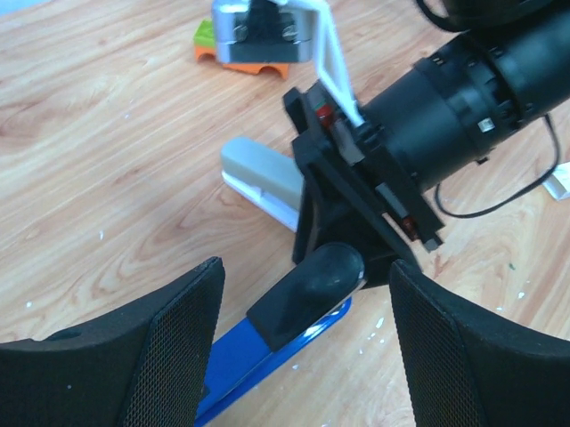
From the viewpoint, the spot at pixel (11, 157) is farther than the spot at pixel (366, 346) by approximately 5.9 centimetres.
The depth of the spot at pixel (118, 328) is 8.0 centimetres.
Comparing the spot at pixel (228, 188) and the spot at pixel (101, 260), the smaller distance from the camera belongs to the spot at pixel (101, 260).
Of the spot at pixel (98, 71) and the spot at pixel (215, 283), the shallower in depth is the spot at pixel (215, 283).
